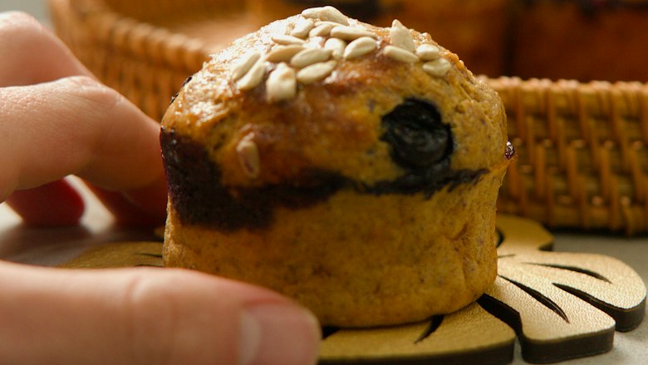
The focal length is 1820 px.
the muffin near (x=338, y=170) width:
63 millimeters.
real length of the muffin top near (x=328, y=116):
62 millimeters.
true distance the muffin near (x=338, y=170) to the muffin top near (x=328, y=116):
10 millimeters.
